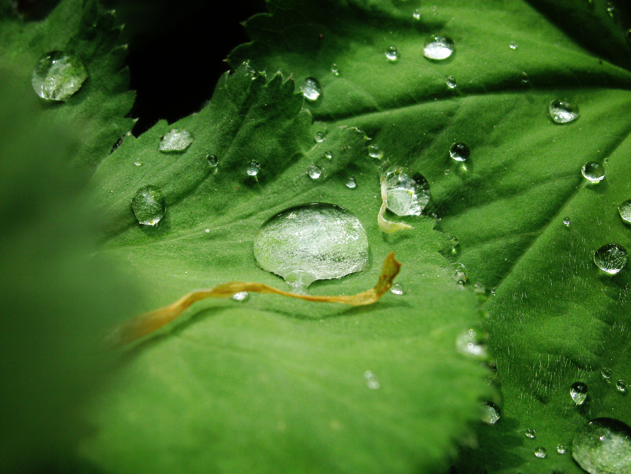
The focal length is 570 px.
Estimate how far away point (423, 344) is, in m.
0.041
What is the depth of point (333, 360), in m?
0.039
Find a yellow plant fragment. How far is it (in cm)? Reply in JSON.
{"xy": [233, 287], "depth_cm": 4.4}
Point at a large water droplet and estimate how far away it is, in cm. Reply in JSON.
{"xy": [312, 244], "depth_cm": 5.1}
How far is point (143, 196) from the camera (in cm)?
5.2
